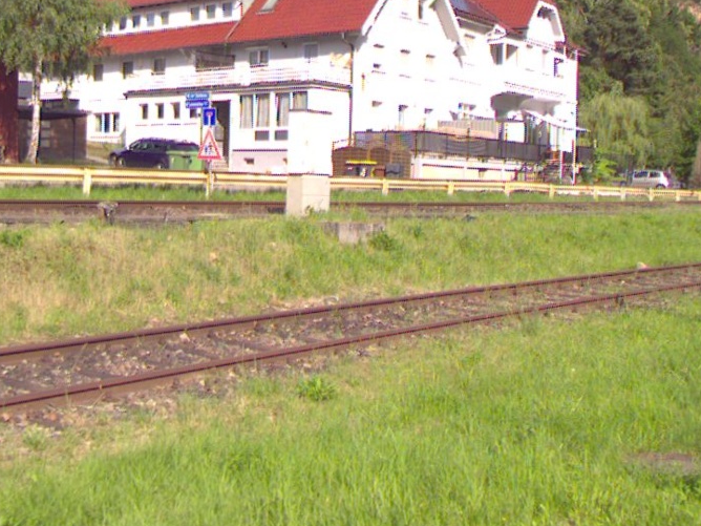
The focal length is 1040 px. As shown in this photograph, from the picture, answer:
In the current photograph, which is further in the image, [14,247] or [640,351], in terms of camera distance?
[14,247]

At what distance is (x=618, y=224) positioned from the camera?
81.5ft

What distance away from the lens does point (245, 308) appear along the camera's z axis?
37.1ft

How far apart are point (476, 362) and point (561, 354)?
931 millimetres

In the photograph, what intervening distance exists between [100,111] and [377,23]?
17.9 metres

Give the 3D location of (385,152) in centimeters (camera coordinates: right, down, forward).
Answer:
(135, -444, 4424)

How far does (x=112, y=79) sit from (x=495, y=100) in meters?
21.2

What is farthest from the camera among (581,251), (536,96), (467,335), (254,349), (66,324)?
(536,96)

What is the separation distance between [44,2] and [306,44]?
1821 centimetres

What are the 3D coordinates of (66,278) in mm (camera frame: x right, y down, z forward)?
(-2993, 172, 10731)

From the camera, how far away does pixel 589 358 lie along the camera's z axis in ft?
31.6

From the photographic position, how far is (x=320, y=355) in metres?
9.07

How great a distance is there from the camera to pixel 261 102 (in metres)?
47.6

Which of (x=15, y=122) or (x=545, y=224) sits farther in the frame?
(x=15, y=122)

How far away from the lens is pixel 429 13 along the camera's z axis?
52.8m

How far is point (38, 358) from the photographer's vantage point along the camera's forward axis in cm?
850

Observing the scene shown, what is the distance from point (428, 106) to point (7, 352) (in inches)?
1820

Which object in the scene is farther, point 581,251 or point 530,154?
point 530,154

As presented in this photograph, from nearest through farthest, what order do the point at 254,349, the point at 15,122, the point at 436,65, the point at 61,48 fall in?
the point at 254,349, the point at 61,48, the point at 15,122, the point at 436,65

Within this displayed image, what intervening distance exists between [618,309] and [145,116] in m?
43.2

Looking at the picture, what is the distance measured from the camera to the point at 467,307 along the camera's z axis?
44.0ft

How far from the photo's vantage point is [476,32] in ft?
186

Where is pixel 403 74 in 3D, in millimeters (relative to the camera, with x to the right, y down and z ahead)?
(2436, -8782, 50970)
